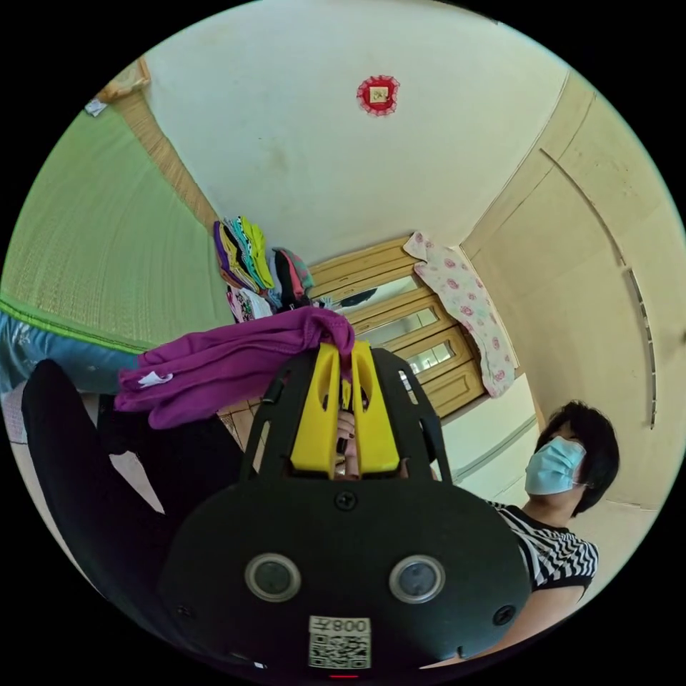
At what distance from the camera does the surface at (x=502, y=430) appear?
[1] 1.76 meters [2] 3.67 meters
1
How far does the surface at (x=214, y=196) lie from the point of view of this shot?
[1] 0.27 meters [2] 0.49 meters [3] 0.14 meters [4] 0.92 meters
4
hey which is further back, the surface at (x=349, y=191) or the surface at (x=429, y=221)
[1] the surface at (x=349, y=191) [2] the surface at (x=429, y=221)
2
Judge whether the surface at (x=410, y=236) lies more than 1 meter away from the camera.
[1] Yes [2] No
1
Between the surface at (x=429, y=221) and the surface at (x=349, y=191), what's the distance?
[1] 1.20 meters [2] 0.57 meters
1
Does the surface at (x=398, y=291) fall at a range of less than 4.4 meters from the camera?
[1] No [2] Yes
2
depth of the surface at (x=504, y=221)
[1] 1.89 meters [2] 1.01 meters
1
